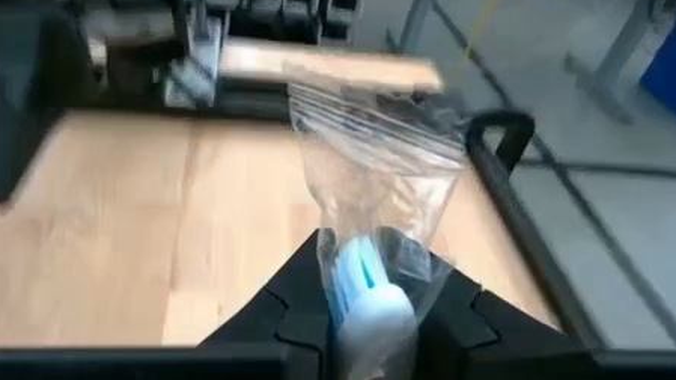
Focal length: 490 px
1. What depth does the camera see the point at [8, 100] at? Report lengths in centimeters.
That's 17.7 cm.
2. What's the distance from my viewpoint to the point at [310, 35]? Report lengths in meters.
The depth is 2.116 m.
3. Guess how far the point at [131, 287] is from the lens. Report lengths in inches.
About 13.4 in.
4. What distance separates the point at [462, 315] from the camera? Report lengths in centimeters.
Depth: 6.7 cm.
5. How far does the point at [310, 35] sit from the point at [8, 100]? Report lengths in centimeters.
It comes to 204.5 cm.
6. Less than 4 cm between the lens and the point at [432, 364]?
No.
